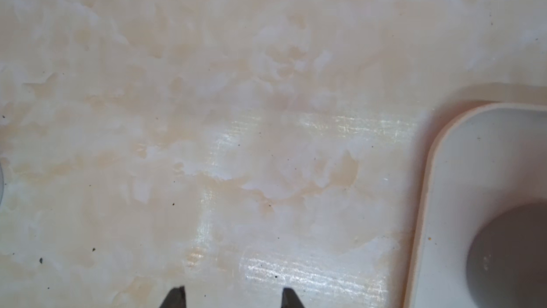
**Question:** Say someone nudges the tray located at (x=456, y=240) straight toward the middle of the picture. Would it slide left or right?
**Answer:** Left

**Question:** To get the tray located at (x=456, y=240) out of the picture by the longest sideways route, do I slide it left or right?
**Answer:** Left

